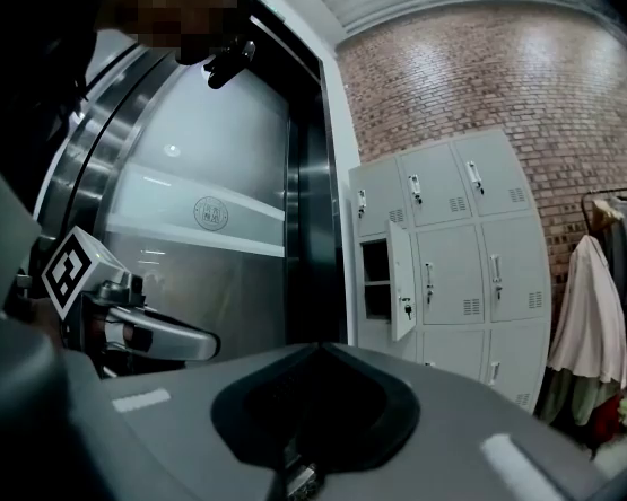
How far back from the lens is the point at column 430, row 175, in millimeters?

~704 millimeters

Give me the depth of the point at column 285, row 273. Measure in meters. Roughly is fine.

~0.80 meters

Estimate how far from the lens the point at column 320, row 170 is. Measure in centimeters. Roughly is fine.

~89 centimeters

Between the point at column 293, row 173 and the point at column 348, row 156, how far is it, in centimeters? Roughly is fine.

~50 centimeters

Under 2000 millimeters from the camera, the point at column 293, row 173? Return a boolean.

true

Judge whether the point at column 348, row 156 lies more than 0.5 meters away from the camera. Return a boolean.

true

